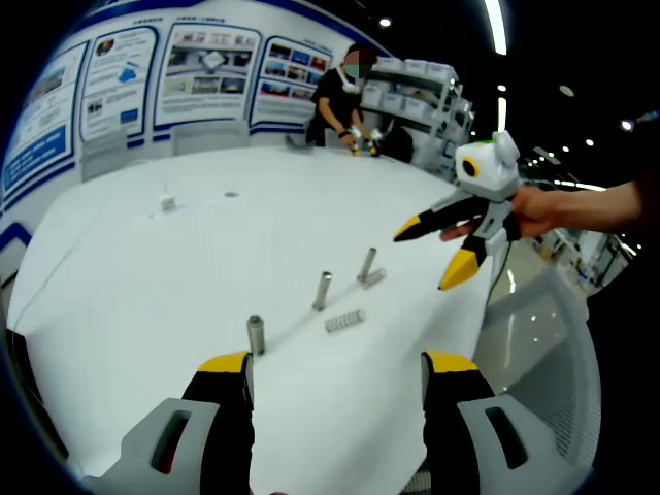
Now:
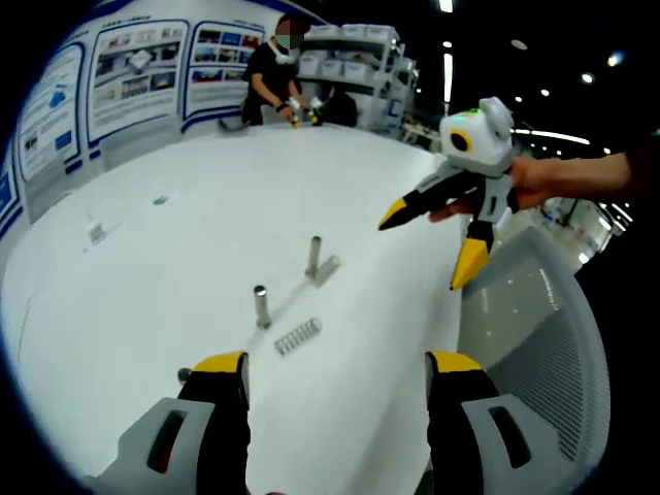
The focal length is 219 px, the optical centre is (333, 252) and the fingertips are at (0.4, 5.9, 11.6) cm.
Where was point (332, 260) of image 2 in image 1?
[380, 272]
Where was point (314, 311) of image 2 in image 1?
[360, 306]
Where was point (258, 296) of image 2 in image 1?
[324, 279]
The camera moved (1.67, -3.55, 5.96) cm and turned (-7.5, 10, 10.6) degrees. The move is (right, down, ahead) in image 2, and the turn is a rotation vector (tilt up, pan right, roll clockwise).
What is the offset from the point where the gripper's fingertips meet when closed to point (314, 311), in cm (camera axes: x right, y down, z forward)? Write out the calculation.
Match in image 1: (360, 306)
Lens distortion: small
Corrected for the turn = (360, 306) rotated by (7.5, -10, -10.6) degrees = (328, 274)
Disparity in y = 274 − 311 = -37 px
Pixels from centre = 274 − 252 = 22 px
Depth = (focal length × move down − pixels from centre × move ahead) ÷ disparity = (219 × (-3.55) − 22 × 5.96) ÷ (-37) = (-777.45 − 131.12) ÷ (-37) = -908.57 ÷ (-37) = 24.6 cm
Right of the camera ≈ -2.2 cm
Down from the camera ≈ 6.8 cm
Offset = (right, down, depth) − fingertips = (-2.2, 6.8, 24.6) − (0.4, 5.9, 11.6) = (-2.6, 0.9, 13.0) cm
If I closed now, would that point be between the fingertips? no
